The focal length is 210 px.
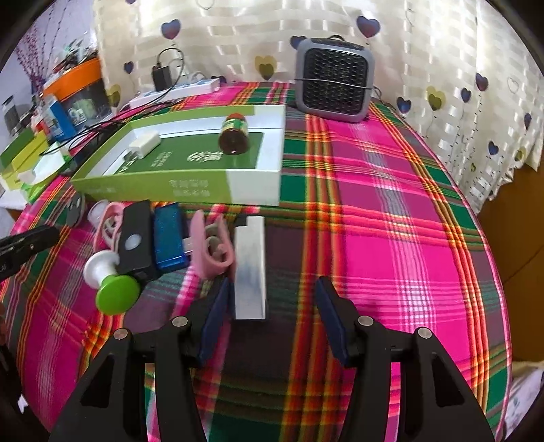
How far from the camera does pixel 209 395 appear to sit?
8.3 cm

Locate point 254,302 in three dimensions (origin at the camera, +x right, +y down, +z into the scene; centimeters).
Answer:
(-0.9, 4.1, 11.0)

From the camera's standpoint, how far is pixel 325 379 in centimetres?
8.9

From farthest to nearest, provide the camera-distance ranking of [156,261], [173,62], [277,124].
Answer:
[173,62] > [277,124] > [156,261]

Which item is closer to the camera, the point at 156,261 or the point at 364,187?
the point at 156,261

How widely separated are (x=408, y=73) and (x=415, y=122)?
6.77 inches

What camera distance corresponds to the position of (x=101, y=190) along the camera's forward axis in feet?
0.537

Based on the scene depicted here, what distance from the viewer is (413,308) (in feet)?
0.361

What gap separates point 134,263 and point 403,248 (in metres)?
0.193

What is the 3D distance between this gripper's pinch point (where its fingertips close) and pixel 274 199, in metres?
0.066

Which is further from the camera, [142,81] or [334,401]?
[142,81]

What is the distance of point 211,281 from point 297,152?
0.162 m

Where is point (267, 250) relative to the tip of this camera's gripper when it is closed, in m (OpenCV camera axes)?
(-0.003, -0.021, 0.013)

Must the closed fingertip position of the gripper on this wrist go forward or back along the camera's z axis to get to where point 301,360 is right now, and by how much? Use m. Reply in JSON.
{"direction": "back", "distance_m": 0.032}

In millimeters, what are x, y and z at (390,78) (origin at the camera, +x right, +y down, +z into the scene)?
(303, -380, 362)

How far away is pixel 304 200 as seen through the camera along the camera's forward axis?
0.559ft

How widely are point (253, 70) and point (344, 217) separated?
505 millimetres

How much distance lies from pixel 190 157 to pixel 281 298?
18.0 cm

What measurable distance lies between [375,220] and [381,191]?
0.043m

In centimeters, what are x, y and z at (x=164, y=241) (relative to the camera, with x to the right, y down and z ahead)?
(-7.2, 0.9, 12.9)

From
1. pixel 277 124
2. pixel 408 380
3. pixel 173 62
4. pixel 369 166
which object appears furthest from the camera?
pixel 173 62

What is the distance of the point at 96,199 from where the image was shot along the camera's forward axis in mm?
175

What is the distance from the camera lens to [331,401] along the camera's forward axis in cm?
8.0

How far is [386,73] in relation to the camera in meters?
0.360

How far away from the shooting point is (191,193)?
16.1 cm

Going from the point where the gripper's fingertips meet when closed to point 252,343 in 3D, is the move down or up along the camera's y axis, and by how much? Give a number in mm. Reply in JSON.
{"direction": "down", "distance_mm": 28}

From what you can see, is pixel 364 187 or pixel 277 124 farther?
pixel 277 124
